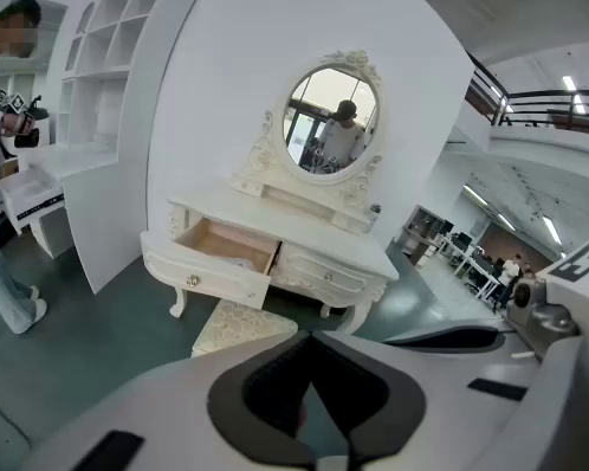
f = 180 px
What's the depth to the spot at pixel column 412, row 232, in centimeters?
336.4
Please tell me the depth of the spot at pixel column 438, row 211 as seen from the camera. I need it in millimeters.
3357
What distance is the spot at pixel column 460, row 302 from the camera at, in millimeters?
2638
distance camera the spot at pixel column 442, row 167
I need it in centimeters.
295.2
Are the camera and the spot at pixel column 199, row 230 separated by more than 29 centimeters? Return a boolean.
True
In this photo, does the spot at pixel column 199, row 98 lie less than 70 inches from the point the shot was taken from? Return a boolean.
True
